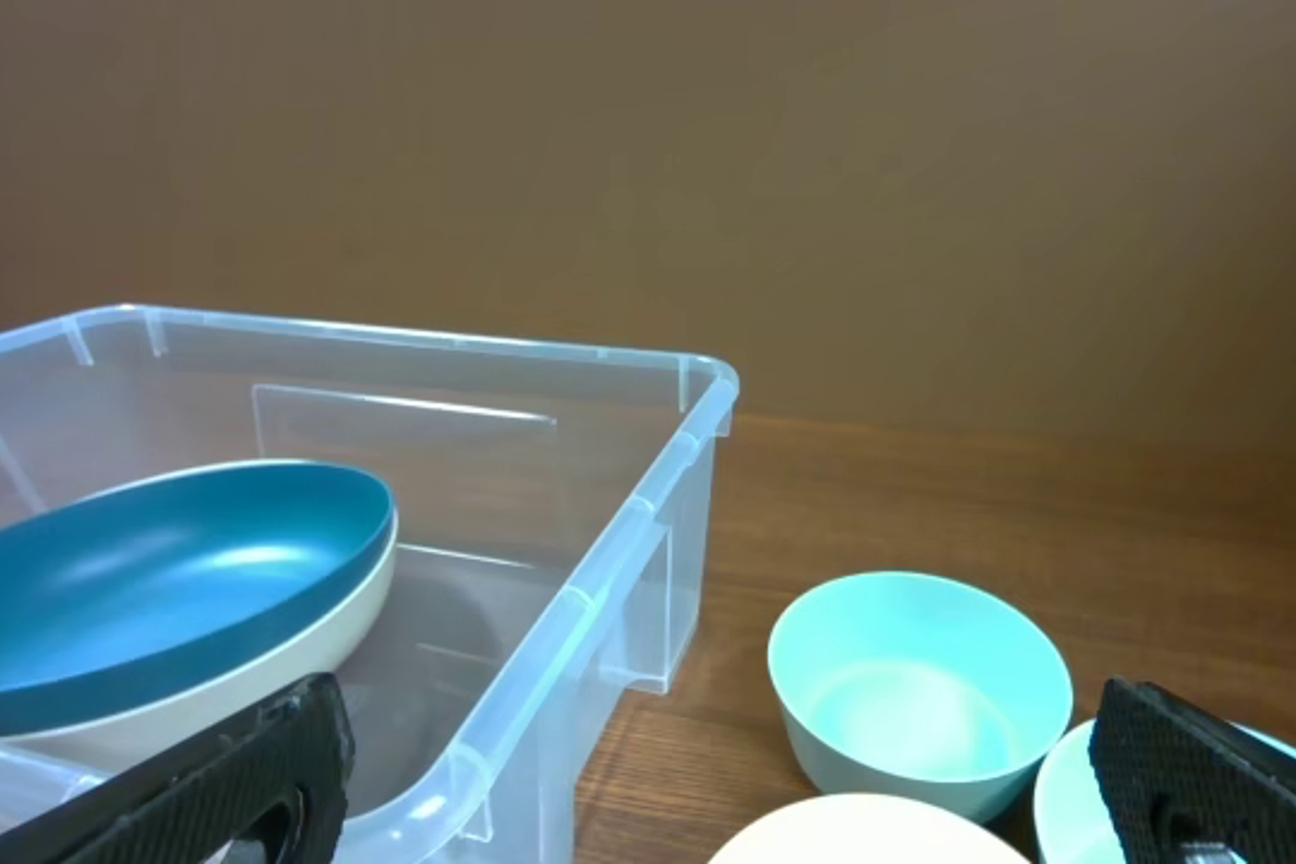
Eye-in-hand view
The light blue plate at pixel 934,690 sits 35.6cm from the camera.
